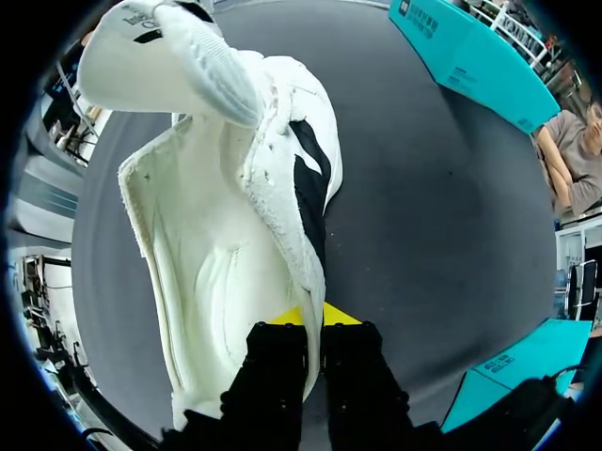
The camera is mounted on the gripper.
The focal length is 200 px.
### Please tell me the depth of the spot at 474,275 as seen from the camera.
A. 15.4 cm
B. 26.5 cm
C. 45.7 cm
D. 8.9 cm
A.

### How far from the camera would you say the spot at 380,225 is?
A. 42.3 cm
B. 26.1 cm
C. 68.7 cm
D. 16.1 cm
D.

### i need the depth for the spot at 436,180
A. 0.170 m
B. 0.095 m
A.

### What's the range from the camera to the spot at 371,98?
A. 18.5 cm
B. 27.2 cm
A.

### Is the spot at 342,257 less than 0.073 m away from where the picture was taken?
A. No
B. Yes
A.

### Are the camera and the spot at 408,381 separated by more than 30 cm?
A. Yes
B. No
B.

